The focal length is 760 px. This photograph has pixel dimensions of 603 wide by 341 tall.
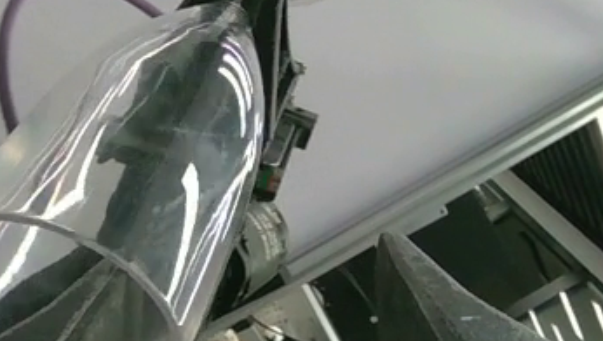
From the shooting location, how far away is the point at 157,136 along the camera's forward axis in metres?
0.16

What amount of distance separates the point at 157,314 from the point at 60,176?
0.03 m

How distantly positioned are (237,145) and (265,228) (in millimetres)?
209

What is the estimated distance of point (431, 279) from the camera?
0.12m

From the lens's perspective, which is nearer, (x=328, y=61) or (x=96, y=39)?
(x=96, y=39)

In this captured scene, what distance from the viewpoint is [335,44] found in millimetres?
820

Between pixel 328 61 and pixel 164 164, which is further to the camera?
pixel 328 61

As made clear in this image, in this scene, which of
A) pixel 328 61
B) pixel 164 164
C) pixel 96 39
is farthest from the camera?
pixel 328 61

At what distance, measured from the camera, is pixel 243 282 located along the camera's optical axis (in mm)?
373

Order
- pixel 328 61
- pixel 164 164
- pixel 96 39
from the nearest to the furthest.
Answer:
pixel 164 164 < pixel 96 39 < pixel 328 61

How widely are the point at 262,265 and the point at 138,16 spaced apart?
44.4cm

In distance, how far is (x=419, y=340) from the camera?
0.327 ft

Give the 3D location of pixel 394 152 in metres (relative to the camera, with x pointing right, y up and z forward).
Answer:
(0.109, 0.022, 0.899)

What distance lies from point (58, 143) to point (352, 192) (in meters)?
0.77

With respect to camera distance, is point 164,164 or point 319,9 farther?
point 319,9

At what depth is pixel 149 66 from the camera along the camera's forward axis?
176mm

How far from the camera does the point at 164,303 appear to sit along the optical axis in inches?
5.43

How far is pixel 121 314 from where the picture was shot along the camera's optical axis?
0.11m

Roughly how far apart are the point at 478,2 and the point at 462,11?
2.0 centimetres

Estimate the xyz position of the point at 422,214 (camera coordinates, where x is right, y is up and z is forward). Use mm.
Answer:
(147, -54, 932)

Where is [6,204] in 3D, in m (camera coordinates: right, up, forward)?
(-0.055, -0.006, 0.138)

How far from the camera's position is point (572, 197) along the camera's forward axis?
474.6 centimetres

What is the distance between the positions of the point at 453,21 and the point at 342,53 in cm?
13.2
